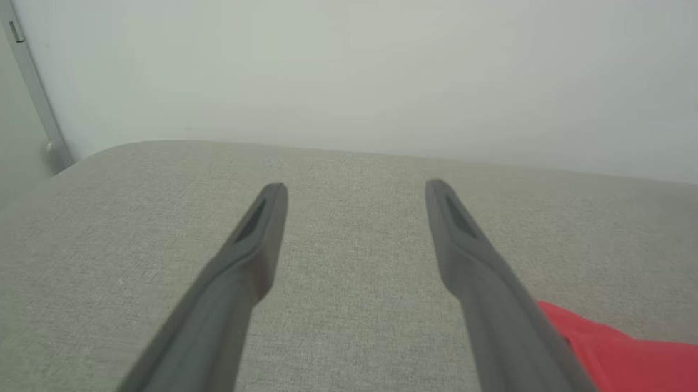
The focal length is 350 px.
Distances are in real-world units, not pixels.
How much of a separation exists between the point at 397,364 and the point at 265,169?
279 mm

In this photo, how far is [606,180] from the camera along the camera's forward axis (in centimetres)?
43.1

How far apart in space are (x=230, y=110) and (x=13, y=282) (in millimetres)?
452

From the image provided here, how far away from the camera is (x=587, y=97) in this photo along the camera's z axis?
22.26 inches

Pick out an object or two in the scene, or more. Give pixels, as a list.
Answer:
- garment (689,376)

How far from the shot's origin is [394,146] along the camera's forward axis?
65.8cm

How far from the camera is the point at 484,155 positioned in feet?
2.117

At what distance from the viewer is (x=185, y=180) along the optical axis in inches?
15.77

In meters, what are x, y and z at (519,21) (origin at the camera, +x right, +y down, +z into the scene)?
(0.269, -0.278, 0.512)

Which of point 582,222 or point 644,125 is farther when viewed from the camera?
point 644,125

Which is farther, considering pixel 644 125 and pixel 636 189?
pixel 644 125

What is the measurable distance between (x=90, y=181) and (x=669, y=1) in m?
0.839

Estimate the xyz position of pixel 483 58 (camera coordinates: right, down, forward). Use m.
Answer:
(0.223, -0.229, 0.551)

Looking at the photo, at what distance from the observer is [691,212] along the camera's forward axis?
1.200 feet

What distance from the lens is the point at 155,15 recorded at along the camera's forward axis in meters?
0.581

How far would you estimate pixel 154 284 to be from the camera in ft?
0.895

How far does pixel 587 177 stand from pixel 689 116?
1.121 ft
